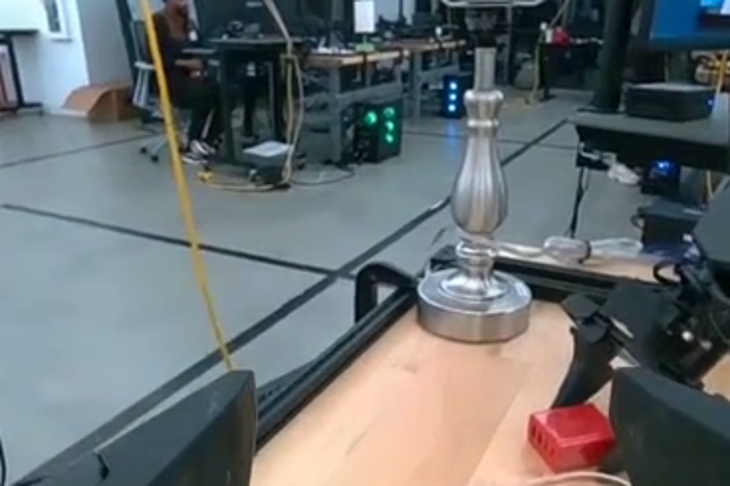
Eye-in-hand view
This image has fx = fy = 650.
Relative to where the gripper currently aims, the red block @ <572, 433> lies 5.5 inches right and 8.7 inches down.
The estimated depth of the red block @ <572, 433> from the camera is 19.1 inches.
